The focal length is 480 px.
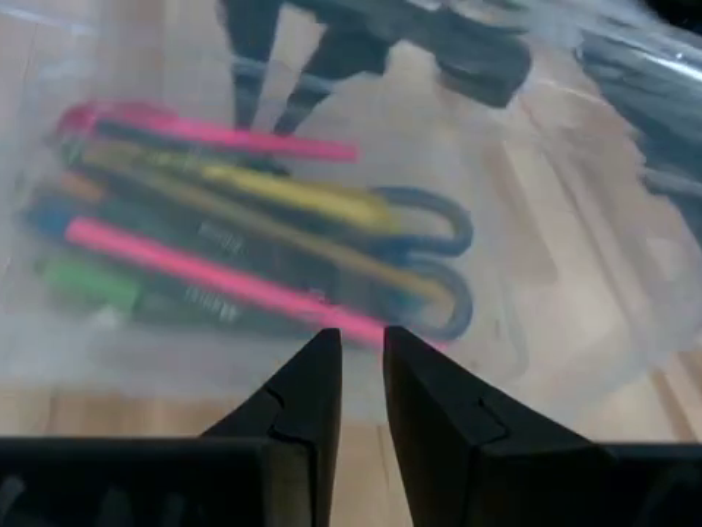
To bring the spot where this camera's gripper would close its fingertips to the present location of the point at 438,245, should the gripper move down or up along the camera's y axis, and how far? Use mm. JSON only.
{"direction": "up", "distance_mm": 30}

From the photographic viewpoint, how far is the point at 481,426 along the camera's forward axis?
0.207 feet

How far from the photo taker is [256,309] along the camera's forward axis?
7.97 inches

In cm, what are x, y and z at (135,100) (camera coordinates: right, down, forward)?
(-11.3, -8.5, 24.1)

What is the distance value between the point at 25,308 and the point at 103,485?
17.1cm

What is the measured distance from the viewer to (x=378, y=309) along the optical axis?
0.735 ft

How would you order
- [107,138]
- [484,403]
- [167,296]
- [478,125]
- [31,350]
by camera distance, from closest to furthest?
1. [484,403]
2. [31,350]
3. [167,296]
4. [107,138]
5. [478,125]

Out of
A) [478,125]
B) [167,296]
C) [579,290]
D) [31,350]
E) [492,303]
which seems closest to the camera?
[31,350]

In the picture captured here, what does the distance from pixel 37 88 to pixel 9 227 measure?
84 millimetres

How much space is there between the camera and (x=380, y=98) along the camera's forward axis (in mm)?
312

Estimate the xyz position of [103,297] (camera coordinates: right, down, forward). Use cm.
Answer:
(-9.9, 1.4, 18.2)

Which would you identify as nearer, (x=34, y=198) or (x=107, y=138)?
(x=34, y=198)

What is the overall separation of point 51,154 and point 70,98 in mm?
38

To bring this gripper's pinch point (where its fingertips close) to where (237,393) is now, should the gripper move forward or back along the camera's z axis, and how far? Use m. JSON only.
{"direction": "forward", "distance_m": 0.071}

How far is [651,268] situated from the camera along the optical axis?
1.030 ft

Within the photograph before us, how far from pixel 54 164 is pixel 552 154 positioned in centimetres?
31.3

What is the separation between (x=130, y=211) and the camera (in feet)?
0.677

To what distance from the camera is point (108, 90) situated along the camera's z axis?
0.238 m

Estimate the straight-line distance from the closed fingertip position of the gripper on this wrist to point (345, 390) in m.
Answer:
0.094

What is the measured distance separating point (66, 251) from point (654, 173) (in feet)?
1.342

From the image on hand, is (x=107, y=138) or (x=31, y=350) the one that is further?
(x=107, y=138)

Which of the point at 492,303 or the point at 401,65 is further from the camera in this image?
the point at 401,65

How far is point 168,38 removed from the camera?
0.899 feet

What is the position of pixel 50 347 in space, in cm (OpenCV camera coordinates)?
(-11.0, 3.1, 16.6)

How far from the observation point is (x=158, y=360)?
17.7 centimetres

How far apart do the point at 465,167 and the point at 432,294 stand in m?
0.104

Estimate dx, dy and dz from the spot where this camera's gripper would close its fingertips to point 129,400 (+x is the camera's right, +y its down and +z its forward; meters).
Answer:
(-0.084, 0.029, 0.056)
